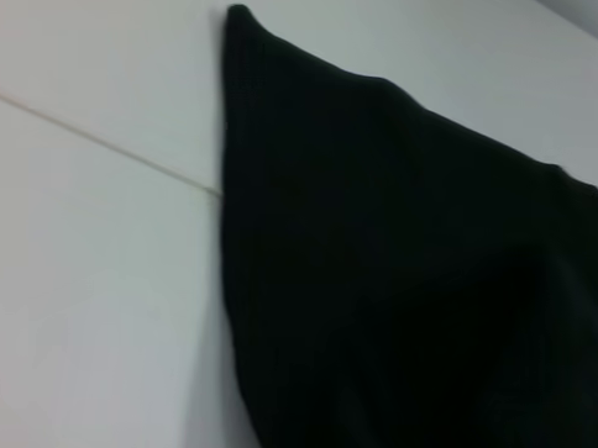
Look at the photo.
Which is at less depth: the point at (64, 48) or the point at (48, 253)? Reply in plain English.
Of the point at (64, 48) and the point at (48, 253), the one in front from the camera's view is the point at (48, 253).
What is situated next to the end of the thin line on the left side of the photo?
A dark, fabric-like item is next to the end of the thin line.
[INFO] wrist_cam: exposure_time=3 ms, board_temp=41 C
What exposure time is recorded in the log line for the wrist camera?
The recorded exposure time is 3 ms.
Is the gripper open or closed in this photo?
Cannot be determined; no gripper is discernible
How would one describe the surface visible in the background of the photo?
A smooth, whitish surface
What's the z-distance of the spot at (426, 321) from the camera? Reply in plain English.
The picture puts the spot at (426, 321) at a depth of 12.6 inches.
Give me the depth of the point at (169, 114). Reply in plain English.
The scene depth at the point at (169, 114) is 13.1 inches.
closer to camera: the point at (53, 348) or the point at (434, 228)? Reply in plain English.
Of the two, the point at (53, 348) and the point at (434, 228), the one nearest the camera is the point at (53, 348).
